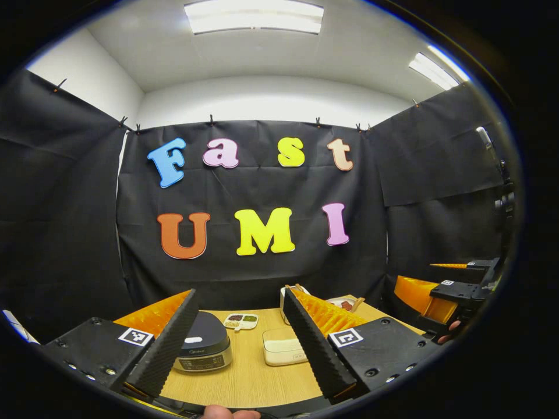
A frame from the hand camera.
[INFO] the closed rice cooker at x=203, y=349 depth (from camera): 0.295 m
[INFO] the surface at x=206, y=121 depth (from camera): 1.088 m
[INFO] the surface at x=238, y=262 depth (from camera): 0.999 m
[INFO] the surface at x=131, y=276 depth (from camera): 0.800 m
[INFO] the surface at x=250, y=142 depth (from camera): 1.135 m
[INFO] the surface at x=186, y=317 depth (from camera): 0.099 m
